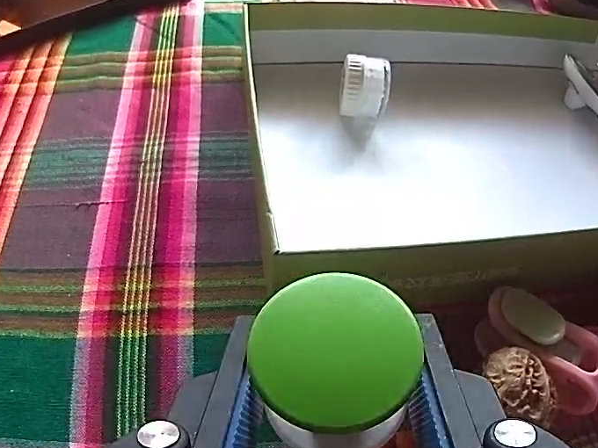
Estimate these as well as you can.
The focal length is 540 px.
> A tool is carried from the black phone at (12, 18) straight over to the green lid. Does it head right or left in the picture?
right
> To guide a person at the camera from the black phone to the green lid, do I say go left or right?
right
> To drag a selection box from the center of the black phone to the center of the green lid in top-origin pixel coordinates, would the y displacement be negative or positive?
positive
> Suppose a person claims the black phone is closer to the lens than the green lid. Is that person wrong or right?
wrong
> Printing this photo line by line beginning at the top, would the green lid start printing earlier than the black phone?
no
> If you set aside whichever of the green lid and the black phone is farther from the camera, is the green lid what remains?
yes
